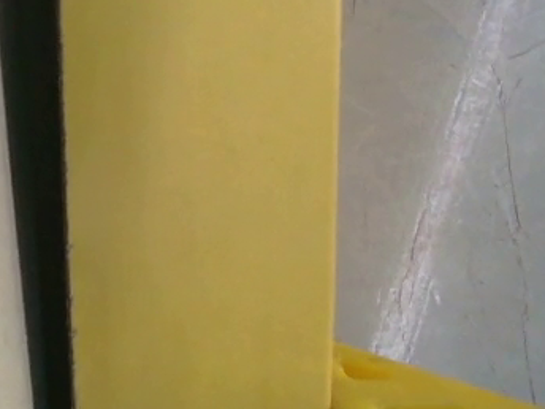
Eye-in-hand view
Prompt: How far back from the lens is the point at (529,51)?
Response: approximately 198 mm

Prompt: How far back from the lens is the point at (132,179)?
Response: approximately 59 mm

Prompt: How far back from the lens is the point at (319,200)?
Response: approximately 65 mm

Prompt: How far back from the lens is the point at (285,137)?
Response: approximately 62 mm

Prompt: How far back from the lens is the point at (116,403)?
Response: approximately 64 mm

